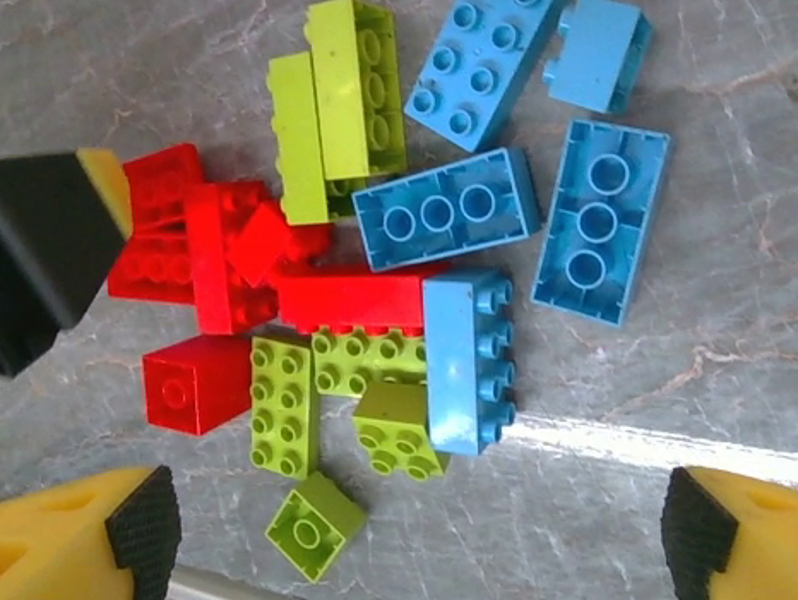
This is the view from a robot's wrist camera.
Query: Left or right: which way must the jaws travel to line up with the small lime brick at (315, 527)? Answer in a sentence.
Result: To bring the tool in line with the small lime brick at (315, 527), nudge it left.
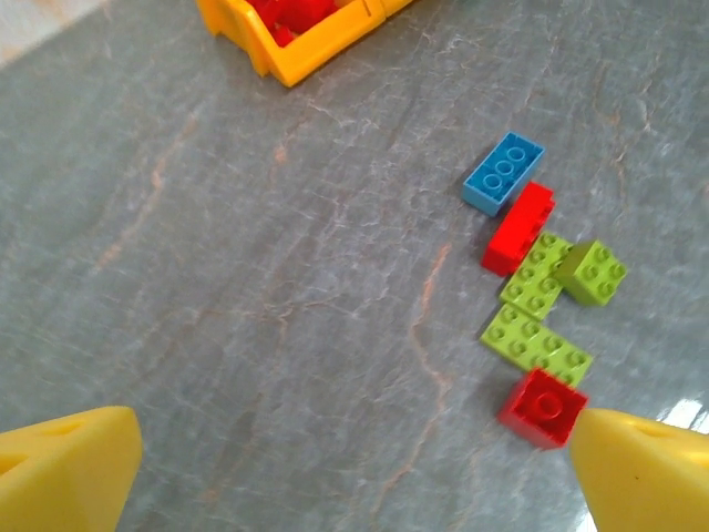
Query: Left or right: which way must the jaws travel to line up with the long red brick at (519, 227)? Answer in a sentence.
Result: To bring the tool in line with the long red brick at (519, 227), nudge it right.
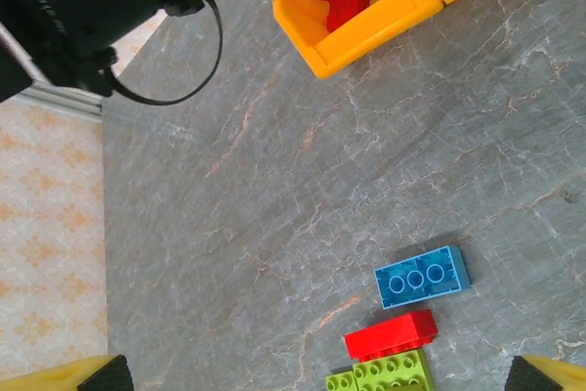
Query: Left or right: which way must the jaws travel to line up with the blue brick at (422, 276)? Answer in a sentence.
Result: To bring the tool in line with the blue brick at (422, 276), nudge it right.
